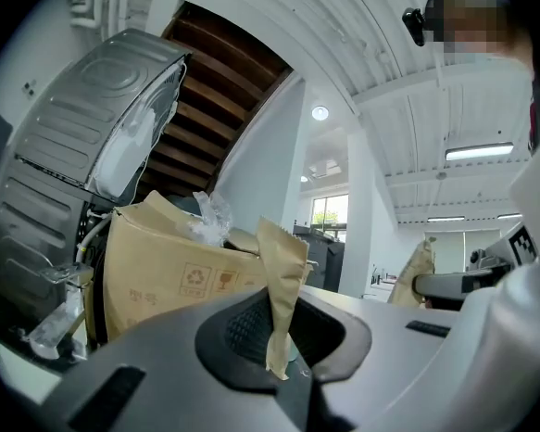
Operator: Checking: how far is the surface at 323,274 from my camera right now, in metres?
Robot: 1.11
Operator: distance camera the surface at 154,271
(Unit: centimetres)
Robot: 21
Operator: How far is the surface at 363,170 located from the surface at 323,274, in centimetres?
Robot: 114
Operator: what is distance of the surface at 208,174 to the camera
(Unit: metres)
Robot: 1.79
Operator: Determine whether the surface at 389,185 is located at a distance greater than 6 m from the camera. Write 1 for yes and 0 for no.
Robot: 0
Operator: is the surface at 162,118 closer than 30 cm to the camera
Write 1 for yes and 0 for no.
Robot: 0
